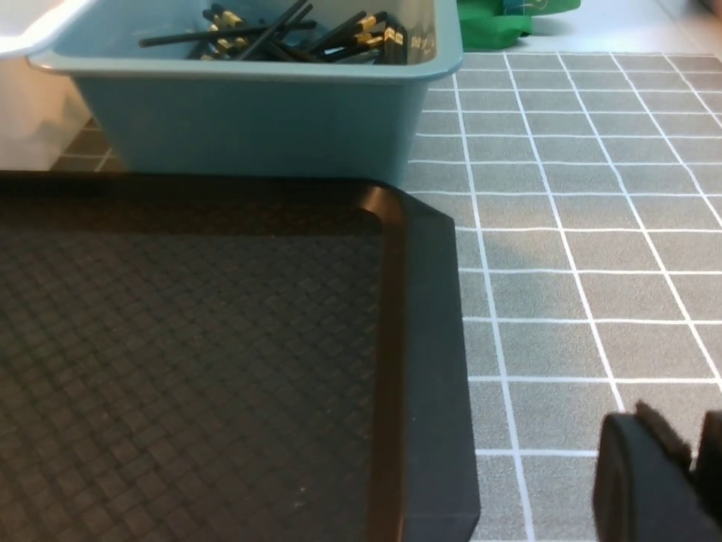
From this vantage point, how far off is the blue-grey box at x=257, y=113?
roughly 40.6 cm

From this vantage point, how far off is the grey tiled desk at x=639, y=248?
roughly 40.5 cm

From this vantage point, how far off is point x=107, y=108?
roughly 41.2 cm

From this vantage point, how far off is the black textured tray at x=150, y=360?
roughly 33.1 cm

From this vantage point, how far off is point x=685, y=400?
roughly 31.1 cm

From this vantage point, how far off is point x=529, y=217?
roughly 43.1 cm

